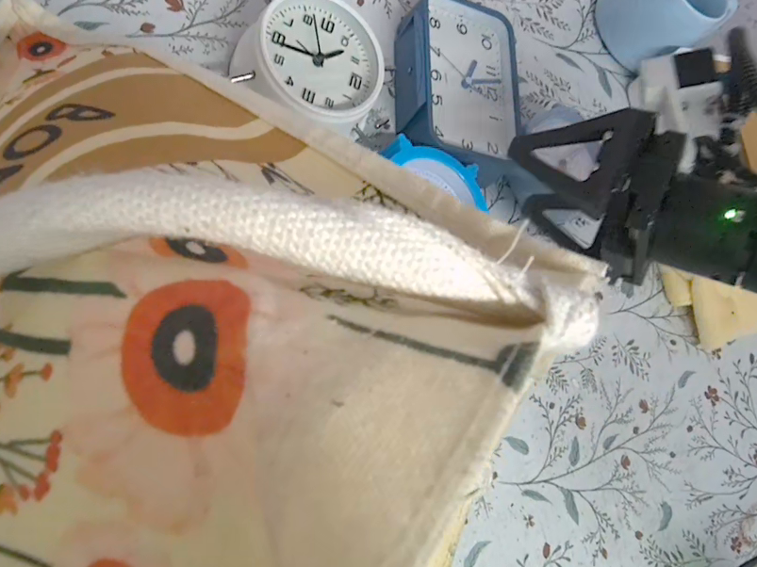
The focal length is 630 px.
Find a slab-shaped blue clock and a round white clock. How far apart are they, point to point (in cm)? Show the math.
Slab-shaped blue clock: at (453, 43), depth: about 52.8 cm
Round white clock: at (308, 52), depth: about 44.8 cm
Difference across the image: about 12.5 cm
Depth difference = 52.8 - 44.8 = 8.0 cm
Straight-line distance = sqrt(difference across the image^2 + depth difference^2) = sqrt(12.5^2 + 8.0^2) = 14.8 cm
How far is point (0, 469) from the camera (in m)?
0.14
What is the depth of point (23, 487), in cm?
13.5
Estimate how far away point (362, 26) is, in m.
0.47
